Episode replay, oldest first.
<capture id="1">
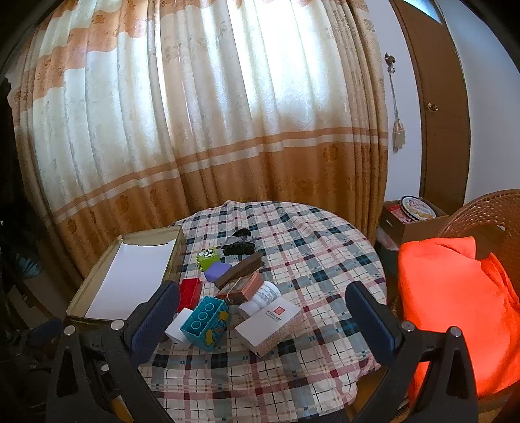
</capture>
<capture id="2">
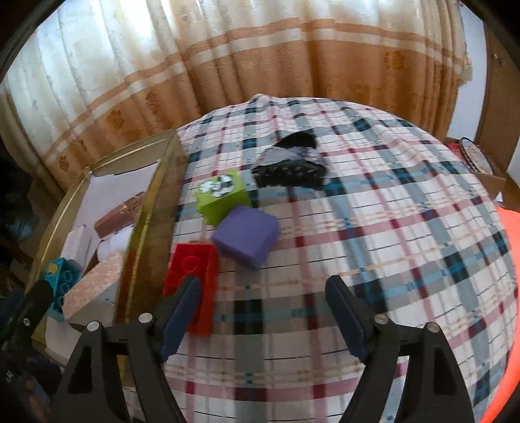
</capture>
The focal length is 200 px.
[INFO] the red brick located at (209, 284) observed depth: 12.9 cm.
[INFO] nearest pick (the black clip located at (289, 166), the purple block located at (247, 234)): The purple block.
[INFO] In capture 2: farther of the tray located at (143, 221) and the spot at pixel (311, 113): The spot at pixel (311, 113).
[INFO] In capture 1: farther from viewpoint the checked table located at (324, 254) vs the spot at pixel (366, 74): The spot at pixel (366, 74).
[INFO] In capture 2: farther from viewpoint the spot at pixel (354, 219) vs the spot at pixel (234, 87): The spot at pixel (234, 87).
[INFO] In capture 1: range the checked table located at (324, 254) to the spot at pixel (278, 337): 18.3 cm.
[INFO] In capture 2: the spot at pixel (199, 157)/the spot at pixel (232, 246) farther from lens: The spot at pixel (199, 157).
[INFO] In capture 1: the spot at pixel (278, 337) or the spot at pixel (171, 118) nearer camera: The spot at pixel (278, 337).
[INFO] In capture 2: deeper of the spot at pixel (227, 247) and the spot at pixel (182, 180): The spot at pixel (182, 180).
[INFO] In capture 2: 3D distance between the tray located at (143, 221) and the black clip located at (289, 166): 12.8 cm.
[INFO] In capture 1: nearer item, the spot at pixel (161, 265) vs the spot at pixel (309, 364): The spot at pixel (309, 364).
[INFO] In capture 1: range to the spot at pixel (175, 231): 46.0 cm.
